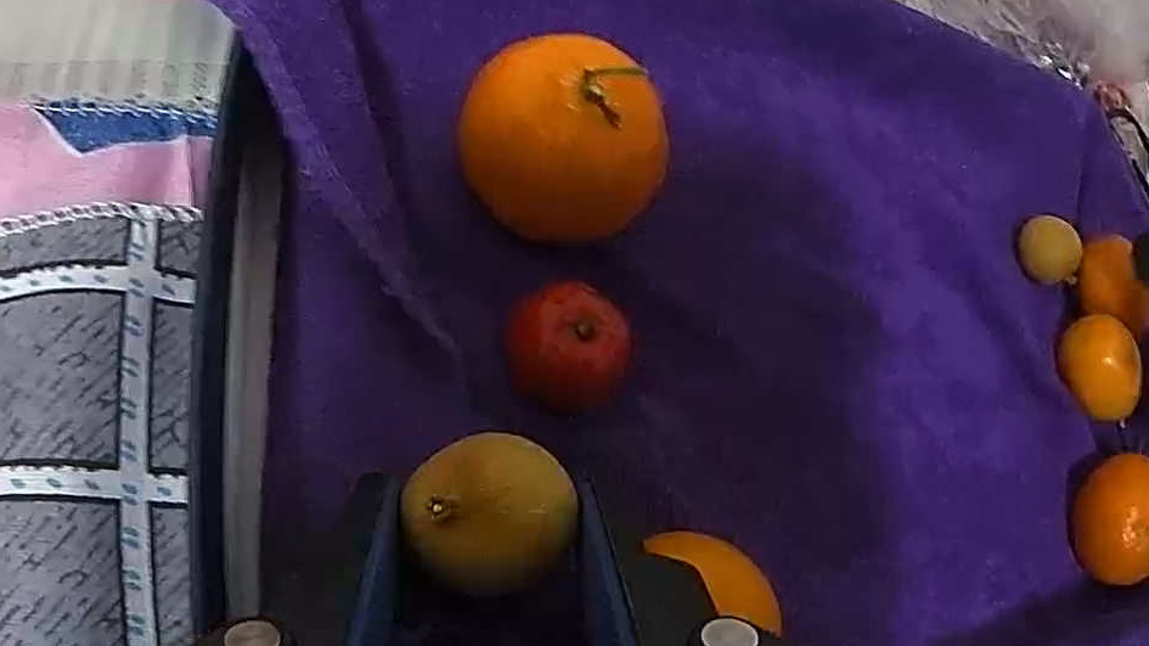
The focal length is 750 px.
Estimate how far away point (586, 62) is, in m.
0.136
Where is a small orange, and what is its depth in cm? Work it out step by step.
Position in the image: (563, 140)
Edges: (544, 35), (579, 241)
Size in the image = sqrt((579 - 544)**2 + (241 - 35)**2) = 209 px
Actual size ~ 4.1 cm
Depth = focal length * actual size / size in the image = 750 * 4.1 / 209 = 14.7 cm
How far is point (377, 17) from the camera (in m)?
0.159
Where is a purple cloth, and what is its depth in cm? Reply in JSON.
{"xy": [840, 393], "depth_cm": 16.8}
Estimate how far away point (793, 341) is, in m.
0.170
